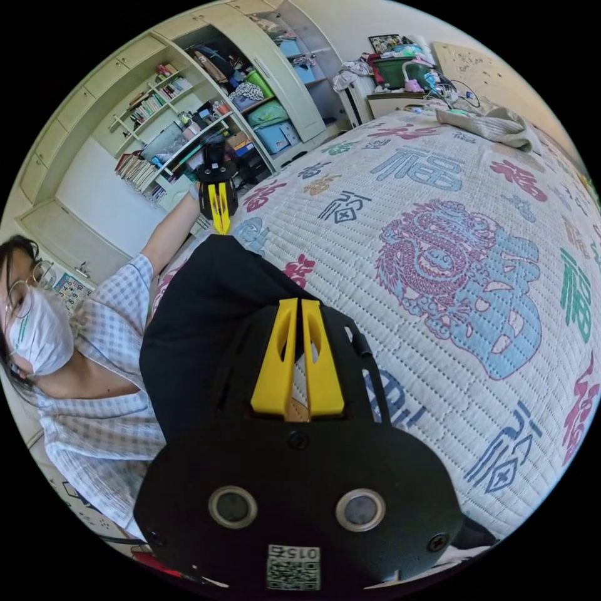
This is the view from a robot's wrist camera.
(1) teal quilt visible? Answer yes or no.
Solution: No
(2) depth from camera for pixel 453,271
Use cm.
Solution: 12 cm
(3) What is the depth value of the quilt at 452,251, in cm? Answer "none" if you can't see it.
Solution: 13 cm
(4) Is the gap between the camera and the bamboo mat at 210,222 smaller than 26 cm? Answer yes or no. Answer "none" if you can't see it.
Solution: none
(5) Give the depth of pixel 321,267 relative to the camera. Use cm.
Solution: 20 cm
